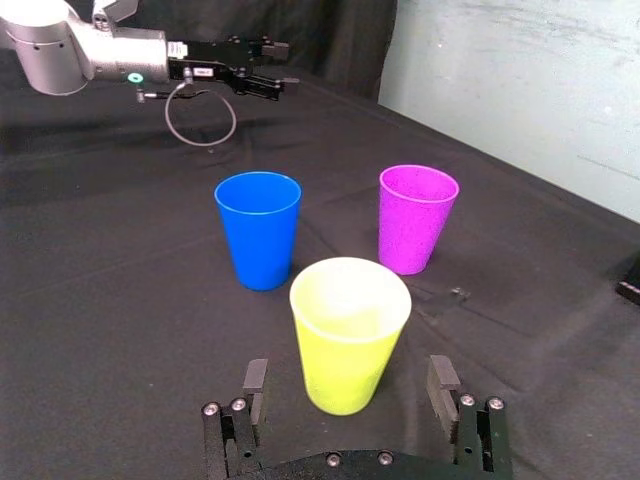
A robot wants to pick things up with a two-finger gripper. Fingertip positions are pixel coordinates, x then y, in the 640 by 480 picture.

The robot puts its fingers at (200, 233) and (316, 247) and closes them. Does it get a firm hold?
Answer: Yes

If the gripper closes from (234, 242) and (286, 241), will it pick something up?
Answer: No

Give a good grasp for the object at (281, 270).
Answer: [[207, 242], [312, 241]]

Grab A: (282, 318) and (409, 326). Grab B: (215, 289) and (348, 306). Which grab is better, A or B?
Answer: A

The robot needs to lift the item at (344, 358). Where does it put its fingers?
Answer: [[272, 318], [421, 341]]

